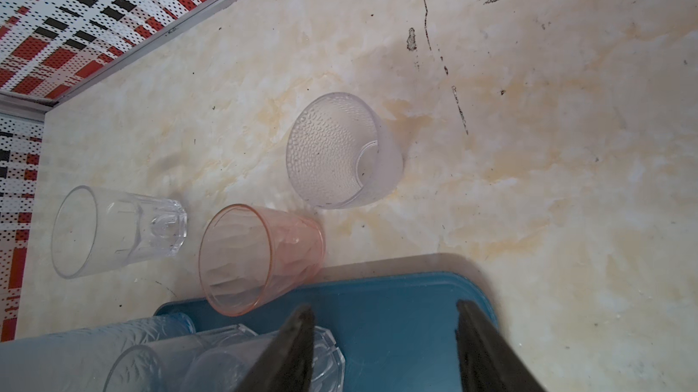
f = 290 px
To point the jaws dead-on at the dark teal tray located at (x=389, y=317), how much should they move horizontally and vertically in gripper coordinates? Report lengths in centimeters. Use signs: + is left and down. (-0.5, 12.0)
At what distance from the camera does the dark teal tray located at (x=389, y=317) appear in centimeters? 23.4
